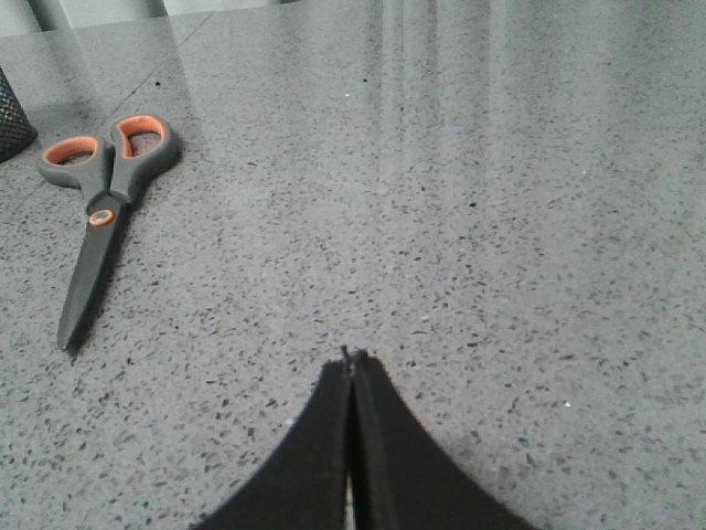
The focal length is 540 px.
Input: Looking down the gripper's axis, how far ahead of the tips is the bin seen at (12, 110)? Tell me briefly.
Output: 0.269 m or so.
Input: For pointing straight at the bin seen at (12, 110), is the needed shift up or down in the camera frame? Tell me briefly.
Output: Up.
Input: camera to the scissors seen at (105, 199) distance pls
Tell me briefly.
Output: Roughly 0.272 m.
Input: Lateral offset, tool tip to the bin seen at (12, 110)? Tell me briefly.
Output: That's 0.220 m to the left.
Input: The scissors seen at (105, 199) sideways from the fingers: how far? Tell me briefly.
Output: Maybe 0.124 m to the left.
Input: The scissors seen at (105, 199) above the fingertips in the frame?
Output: Yes.
